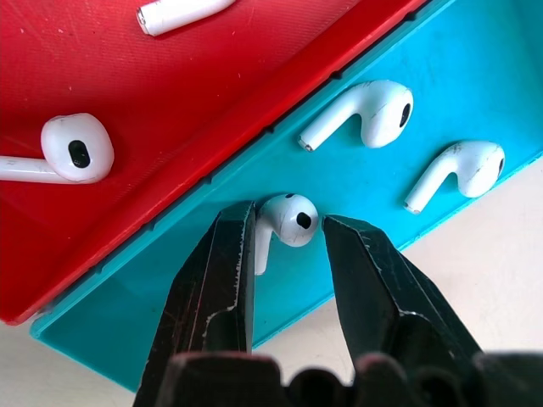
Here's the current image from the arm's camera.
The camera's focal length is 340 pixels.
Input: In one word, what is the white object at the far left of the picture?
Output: earbud
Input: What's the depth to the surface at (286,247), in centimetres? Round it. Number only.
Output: 11
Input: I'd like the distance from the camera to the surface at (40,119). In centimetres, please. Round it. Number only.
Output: 8
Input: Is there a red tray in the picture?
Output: yes
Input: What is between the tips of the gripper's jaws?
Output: a white earbud
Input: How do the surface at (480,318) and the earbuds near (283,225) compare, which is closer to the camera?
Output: earbuds near (283,225)
